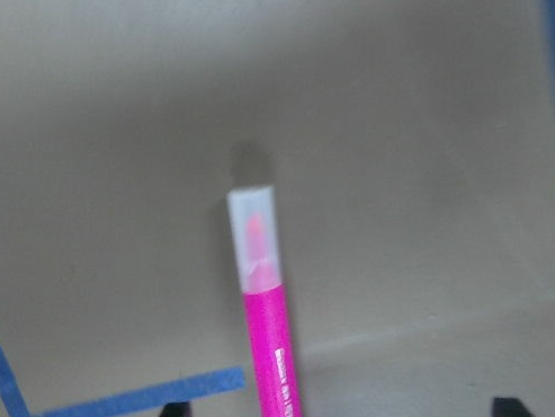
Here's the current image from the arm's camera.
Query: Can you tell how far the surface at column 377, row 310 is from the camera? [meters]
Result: 0.195 m.
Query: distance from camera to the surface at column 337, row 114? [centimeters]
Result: 18.2 cm.
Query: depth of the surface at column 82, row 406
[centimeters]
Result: 22.3 cm.
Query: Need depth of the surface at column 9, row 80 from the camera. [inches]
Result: 7.7 in.
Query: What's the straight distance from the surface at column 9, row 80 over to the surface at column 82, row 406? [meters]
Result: 0.135 m.
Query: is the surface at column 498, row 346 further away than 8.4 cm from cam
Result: Yes.
